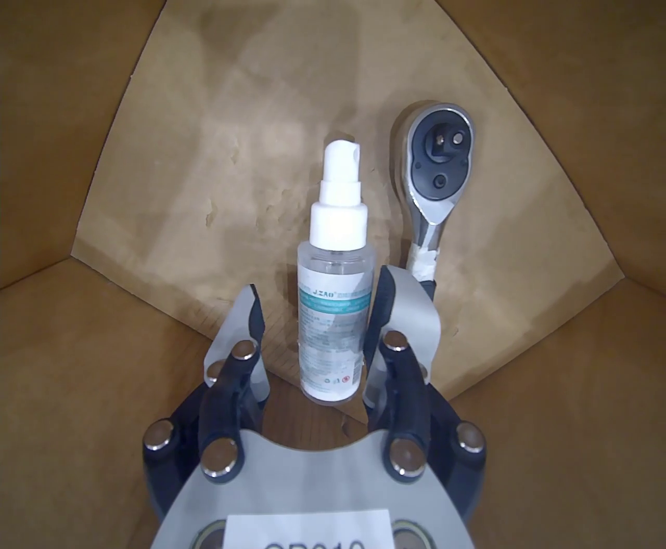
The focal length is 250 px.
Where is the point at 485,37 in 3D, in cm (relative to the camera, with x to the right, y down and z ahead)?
(6.2, -9.4, 9.1)

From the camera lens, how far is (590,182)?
11.5cm

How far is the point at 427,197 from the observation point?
4.40 inches

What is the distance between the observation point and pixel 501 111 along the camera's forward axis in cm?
11.3

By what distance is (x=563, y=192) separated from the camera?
130mm

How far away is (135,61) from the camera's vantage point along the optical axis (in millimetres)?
102

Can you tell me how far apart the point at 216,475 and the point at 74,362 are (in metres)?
0.126

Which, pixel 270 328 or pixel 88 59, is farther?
pixel 270 328

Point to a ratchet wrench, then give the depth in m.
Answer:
(437,161), 0.105 m

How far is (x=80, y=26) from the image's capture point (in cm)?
6.7

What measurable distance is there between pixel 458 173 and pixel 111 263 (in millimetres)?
204

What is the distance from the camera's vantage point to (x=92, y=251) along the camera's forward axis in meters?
0.149

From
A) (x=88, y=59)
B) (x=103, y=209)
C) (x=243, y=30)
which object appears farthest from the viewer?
(x=103, y=209)

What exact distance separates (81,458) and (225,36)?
0.192 metres

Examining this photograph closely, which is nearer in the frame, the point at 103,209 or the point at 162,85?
the point at 162,85

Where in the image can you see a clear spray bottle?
(333, 322)

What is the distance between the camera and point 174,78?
10.9 cm

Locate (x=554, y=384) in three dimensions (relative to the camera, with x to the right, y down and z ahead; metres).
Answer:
(0.146, 0.072, 0.155)

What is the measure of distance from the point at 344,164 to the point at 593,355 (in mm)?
191
